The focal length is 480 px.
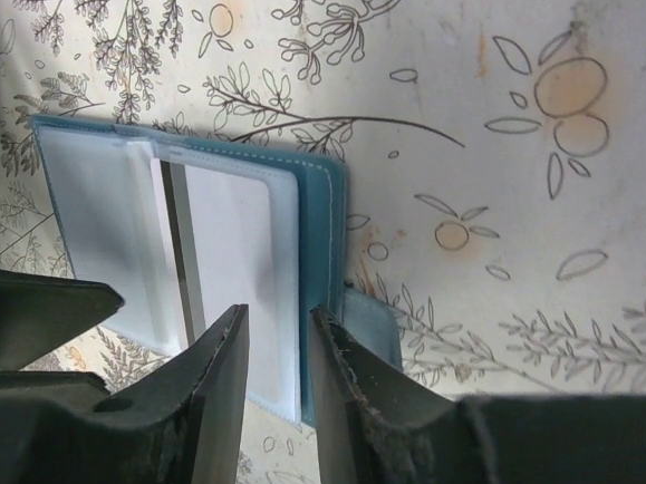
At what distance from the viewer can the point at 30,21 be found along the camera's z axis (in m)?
0.189

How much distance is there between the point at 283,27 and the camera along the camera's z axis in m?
0.130

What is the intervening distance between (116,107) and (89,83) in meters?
0.017

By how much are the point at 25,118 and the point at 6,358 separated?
4.43 inches

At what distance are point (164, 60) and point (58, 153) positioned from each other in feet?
0.242

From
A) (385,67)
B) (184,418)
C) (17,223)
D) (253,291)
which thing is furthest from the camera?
(17,223)

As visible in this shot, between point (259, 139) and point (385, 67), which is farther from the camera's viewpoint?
point (259, 139)

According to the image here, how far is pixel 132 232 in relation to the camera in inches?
7.39

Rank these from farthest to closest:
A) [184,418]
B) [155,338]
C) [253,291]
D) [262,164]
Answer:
1. [155,338]
2. [253,291]
3. [262,164]
4. [184,418]

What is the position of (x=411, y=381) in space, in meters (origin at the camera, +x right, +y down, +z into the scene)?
(0.016, 0.025, 0.087)

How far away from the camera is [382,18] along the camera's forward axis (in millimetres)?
116

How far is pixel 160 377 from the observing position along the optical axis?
8.6 centimetres

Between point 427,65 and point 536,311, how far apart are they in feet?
0.214

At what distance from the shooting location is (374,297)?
14.8 cm

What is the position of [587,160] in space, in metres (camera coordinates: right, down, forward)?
(0.055, -0.017, 0.105)

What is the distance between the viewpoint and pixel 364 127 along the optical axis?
12.9 cm

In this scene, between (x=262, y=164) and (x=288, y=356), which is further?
(x=288, y=356)

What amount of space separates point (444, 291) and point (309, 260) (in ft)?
0.131

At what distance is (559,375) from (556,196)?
47mm

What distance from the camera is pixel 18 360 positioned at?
193 mm

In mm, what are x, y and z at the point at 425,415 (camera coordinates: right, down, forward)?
(14, 24, 69)

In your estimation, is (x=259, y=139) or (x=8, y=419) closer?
(x=8, y=419)

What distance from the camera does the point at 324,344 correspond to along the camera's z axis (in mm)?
108
